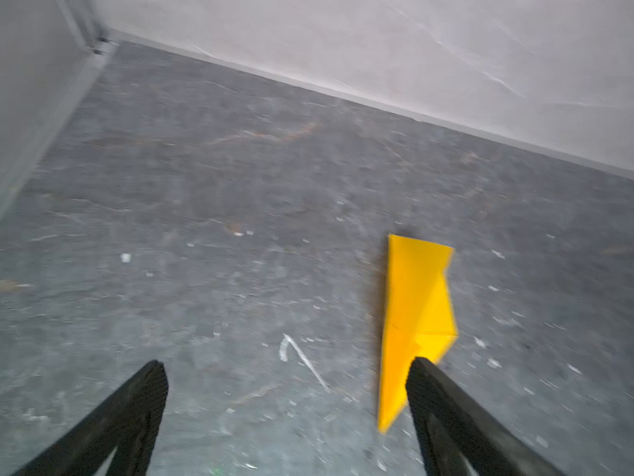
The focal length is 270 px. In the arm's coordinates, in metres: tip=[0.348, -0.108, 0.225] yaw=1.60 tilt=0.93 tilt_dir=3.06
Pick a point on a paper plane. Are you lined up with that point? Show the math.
Paper plane: at (415, 304)
Going straight down, the gripper lands at: (254, 370)
Gap right in the image ≈ 0.174 m
Gap up in the image ≈ 0.059 m
Image right, in the arm's axes = (cos(yaw), sin(yaw)) = (cos(1.60), sin(1.60)) = (-0.029, 1.000)
Image up, in the arm's axes = (-sin(yaw), cos(yaw)) = (-1.000, -0.029)
Move = gap right × image right + gap up × image up = 0.174 × (-0.029, 1.000) + 0.059 × (-1.000, -0.029) = (-0.064, 0.172) m
Target = tip + move = (0.348, -0.108) + (-0.064, 0.172) = (0.284, 0.064) m
Distance to move = √((-0.064)² + 0.172²) = 0.184 m
Lined up (within 0.02 m)? 0.184 ≥ 0.02, so no
